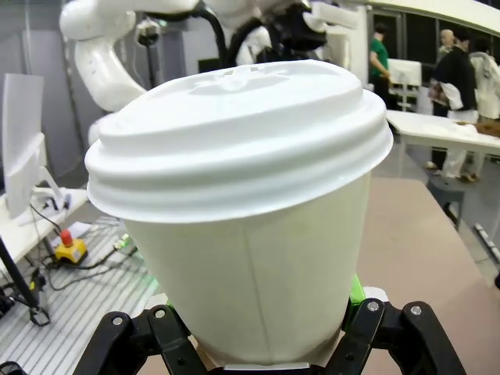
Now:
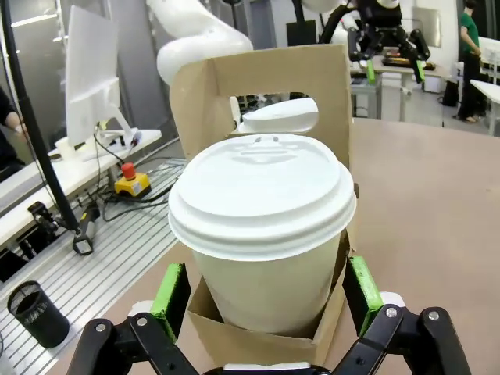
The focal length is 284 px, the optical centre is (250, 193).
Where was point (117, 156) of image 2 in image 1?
[52, 221]
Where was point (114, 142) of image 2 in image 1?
[47, 205]
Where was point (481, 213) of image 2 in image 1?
[389, 259]
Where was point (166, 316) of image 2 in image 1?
on the gripper
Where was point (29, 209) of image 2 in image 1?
out of view
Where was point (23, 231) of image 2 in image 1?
out of view
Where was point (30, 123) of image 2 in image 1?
out of view
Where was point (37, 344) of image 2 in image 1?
out of view
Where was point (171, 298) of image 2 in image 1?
on the gripper
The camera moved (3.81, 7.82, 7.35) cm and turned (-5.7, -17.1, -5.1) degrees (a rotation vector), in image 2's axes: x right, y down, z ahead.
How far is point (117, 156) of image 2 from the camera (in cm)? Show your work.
Match in image 1: (52, 221)
Lens distortion: too large to triangulate
Depth ≈ 79.7 cm
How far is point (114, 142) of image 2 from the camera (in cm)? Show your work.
Match in image 1: (47, 205)
Lens distortion: too large to triangulate
Depth ≈ 89.8 cm
